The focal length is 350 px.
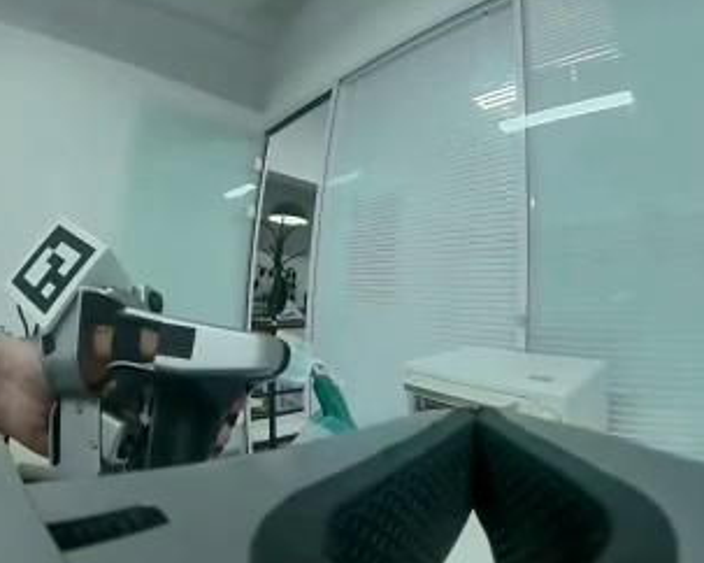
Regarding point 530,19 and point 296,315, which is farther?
point 296,315

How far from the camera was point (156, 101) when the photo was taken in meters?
2.08

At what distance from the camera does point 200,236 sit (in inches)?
88.08

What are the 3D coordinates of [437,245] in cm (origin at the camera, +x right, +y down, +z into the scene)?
(28.2, -11.9, 114.5)

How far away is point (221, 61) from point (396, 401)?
8.125 feet

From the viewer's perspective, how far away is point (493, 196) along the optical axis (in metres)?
0.99

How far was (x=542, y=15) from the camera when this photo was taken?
0.87 meters

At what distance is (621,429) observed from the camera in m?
0.65

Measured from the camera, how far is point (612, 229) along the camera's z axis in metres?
0.70

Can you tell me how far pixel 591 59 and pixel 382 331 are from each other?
1171 millimetres

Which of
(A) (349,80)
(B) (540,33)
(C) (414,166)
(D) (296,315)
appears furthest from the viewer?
(D) (296,315)

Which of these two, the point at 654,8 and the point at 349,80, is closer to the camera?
the point at 654,8

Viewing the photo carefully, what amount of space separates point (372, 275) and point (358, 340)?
264mm

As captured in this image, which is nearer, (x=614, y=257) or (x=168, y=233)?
(x=614, y=257)

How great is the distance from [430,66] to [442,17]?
8.89 inches

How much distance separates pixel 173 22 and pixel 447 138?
89.74 inches

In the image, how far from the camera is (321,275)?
1654 mm

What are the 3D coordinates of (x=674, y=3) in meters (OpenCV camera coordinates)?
(0.860, -0.805, 0.523)

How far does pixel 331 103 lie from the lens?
5.726 feet

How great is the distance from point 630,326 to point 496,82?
2.982ft

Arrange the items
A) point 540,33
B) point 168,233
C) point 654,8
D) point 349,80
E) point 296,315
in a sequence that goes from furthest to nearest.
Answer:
point 296,315
point 168,233
point 349,80
point 540,33
point 654,8

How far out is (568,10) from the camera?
2.615ft

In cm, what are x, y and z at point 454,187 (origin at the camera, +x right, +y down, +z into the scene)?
(33.2, -31.7, 111.2)
